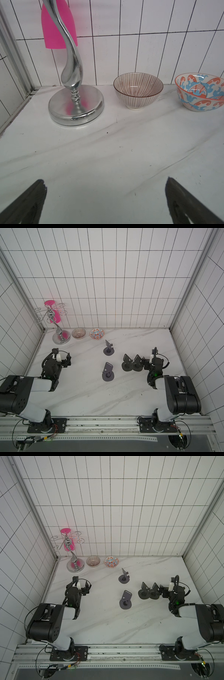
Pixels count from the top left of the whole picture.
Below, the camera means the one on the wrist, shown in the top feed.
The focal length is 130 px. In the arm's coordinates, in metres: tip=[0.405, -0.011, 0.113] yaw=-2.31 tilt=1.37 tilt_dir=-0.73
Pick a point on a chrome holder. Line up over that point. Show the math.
Chrome holder: pixel (76, 104)
Going straight down, the gripper lands at: (103, 222)
Gap right in the image: about -0.062 m
Gap up in the image: about 0.212 m
Image right, in the arm's axes = (cos(yaw), sin(yaw)) = (cos(-2.31), sin(-2.31)) = (-0.674, -0.739)
Image up, in the arm's axes = (-sin(yaw), cos(yaw)) = (0.739, -0.674)
Move = gap right * image right + gap up * image up = -0.062 * (-0.674, -0.739) + 0.212 * (0.739, -0.674) = (0.198, -0.097) m
New position = tip + move = (0.405, -0.011) + (0.198, -0.097) = (0.603, -0.108) m
Length of the move = sqrt(0.198^2 + (-0.097)^2) = 0.220 m
Lined up to begin with (within 0.02 m)? 0.220 >= 0.02, so no
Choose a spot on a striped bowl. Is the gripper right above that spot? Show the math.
Striped bowl: pixel (138, 91)
Going straight down, the gripper lands at: (103, 222)
Gap right in the image: about 0.100 m
Gap up in the image: about 0.255 m
Image right, in the arm's axes = (cos(yaw), sin(yaw)) = (cos(-2.31), sin(-2.31)) = (-0.674, -0.739)
Image up, in the arm's axes = (-sin(yaw), cos(yaw)) = (0.739, -0.674)
Move = gap right * image right + gap up * image up = 0.100 * (-0.674, -0.739) + 0.255 * (0.739, -0.674) = (0.121, -0.246) m
New position = tip + move = (0.405, -0.011) + (0.121, -0.246) = (0.526, -0.257) m
Length of the move = sqrt(0.121^2 + (-0.246)^2) = 0.274 m
Lined up (within 0.02 m)? 0.274 >= 0.02, so no
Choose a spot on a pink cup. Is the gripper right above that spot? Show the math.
Pink cup: pixel (68, 18)
Going straight down, the gripper lands at: (103, 222)
Gap right in the image: about -0.076 m
Gap up in the image: about 0.338 m
Image right, in the arm's axes = (cos(yaw), sin(yaw)) = (cos(-2.31), sin(-2.31)) = (-0.674, -0.739)
Image up, in the arm's axes = (-sin(yaw), cos(yaw)) = (0.739, -0.674)
Move = gap right * image right + gap up * image up = -0.076 * (-0.674, -0.739) + 0.338 * (0.739, -0.674) = (0.301, -0.172) m
New position = tip + move = (0.405, -0.011) + (0.301, -0.172) = (0.706, -0.183) m
Length of the move = sqrt(0.301^2 + (-0.172)^2) = 0.347 m
Lined up (within 0.02 m)? 0.347 >= 0.02, so no
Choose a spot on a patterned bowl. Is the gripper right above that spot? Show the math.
Patterned bowl: pixel (207, 93)
Going straight down, the gripper lands at: (103, 222)
Gap right in the image: about 0.272 m
Gap up in the image: about 0.239 m
Image right, in the arm's axes = (cos(yaw), sin(yaw)) = (cos(-2.31), sin(-2.31)) = (-0.674, -0.739)
Image up, in the arm's axes = (-sin(yaw), cos(yaw)) = (0.739, -0.674)
Move = gap right * image right + gap up * image up = 0.272 * (-0.674, -0.739) + 0.239 * (0.739, -0.674) = (-0.007, -0.362) m
New position = tip + move = (0.405, -0.011) + (-0.007, -0.362) = (0.398, -0.373) m
Length of the move = sqrt((-0.007)^2 + (-0.362)^2) = 0.362 m
Lined up (within 0.02 m)? 0.362 >= 0.02, so no
